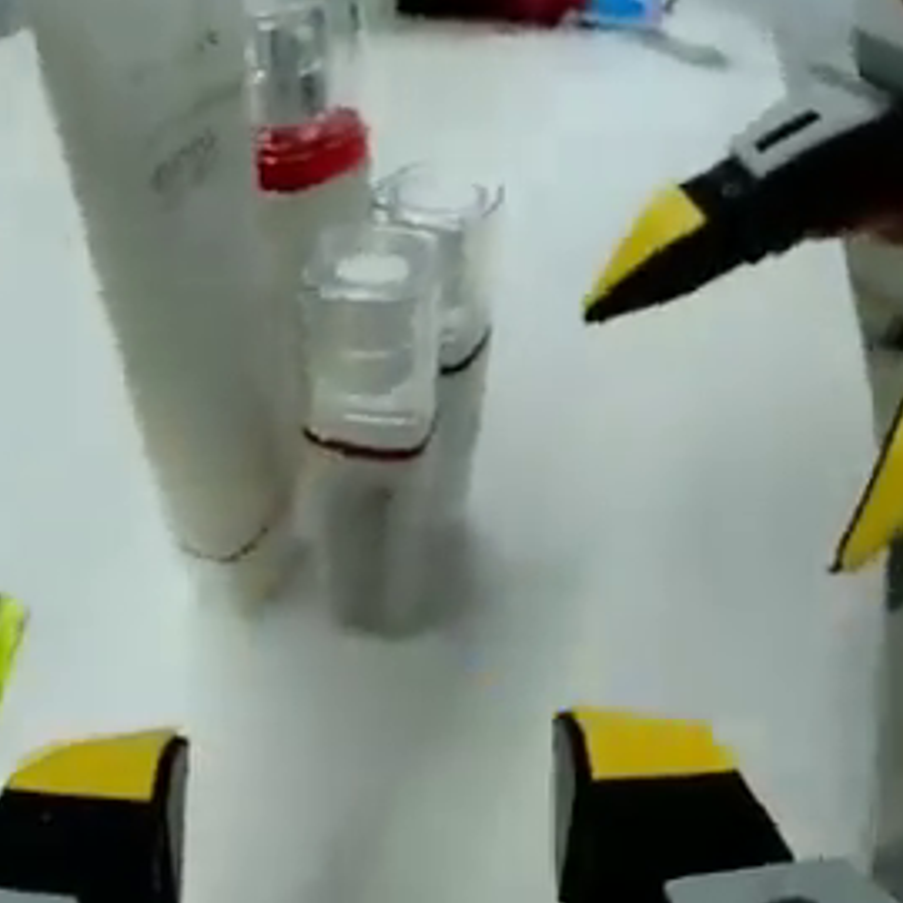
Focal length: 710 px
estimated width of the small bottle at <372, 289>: 2.8 cm
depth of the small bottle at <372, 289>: 14.0 cm
